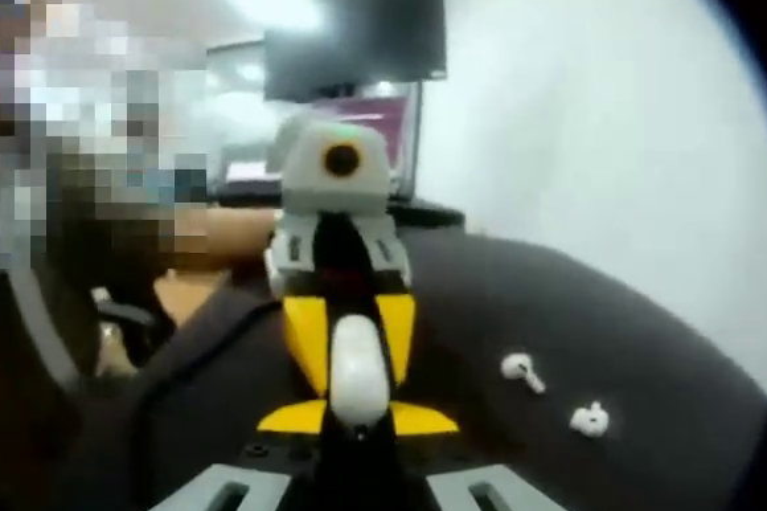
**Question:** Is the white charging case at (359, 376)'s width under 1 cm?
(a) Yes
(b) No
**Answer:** b

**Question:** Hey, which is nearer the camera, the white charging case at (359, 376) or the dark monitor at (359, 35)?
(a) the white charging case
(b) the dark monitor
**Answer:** a

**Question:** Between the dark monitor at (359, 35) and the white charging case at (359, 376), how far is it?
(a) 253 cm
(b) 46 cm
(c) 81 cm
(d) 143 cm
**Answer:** c

